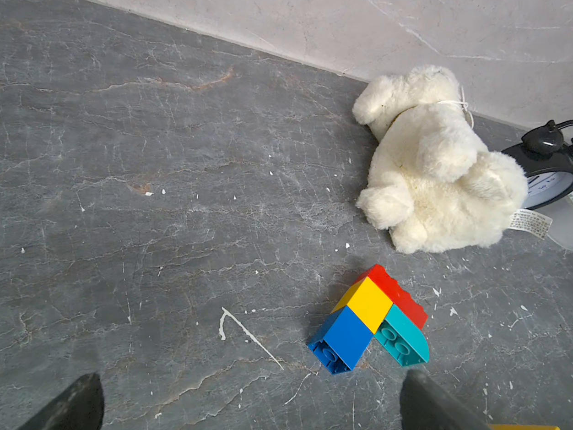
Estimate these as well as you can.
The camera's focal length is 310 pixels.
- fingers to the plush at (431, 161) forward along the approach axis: 20.6 cm
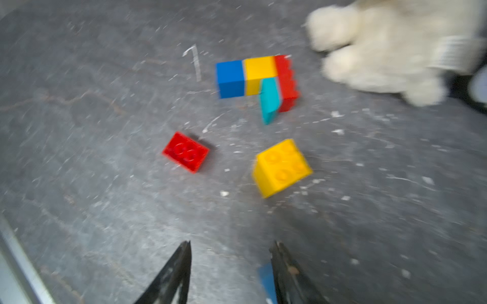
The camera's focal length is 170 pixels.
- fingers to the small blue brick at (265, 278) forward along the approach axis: 4.3 cm
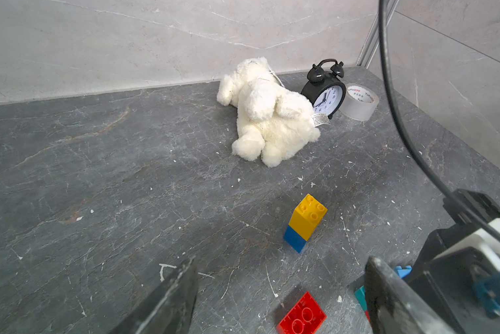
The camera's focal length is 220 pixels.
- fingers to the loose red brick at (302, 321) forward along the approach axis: 7.8 cm
